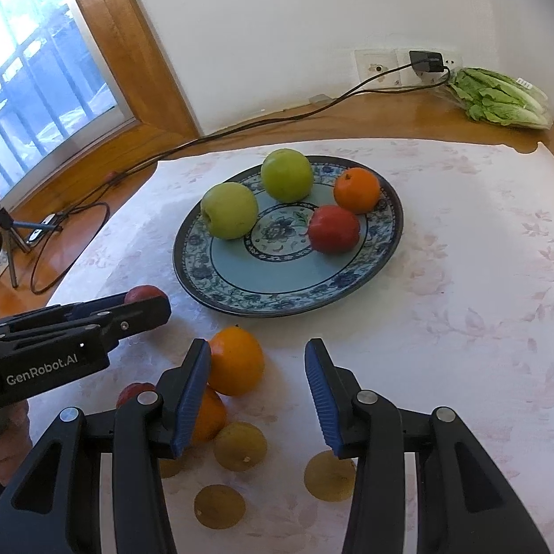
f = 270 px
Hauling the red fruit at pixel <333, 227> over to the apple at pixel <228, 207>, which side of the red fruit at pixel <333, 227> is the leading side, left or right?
left
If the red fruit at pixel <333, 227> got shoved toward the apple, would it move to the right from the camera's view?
no
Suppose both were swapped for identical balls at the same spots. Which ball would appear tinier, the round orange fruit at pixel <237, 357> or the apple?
the apple
